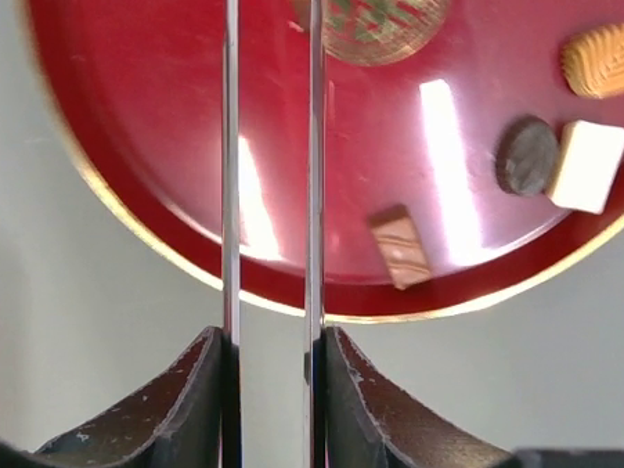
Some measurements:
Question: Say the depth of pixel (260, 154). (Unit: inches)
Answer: 10.3 in.

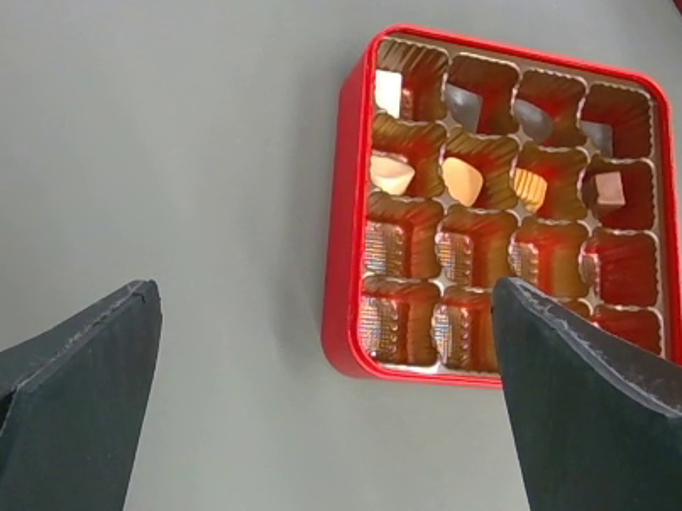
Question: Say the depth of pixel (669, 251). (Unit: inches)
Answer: 14.5 in.

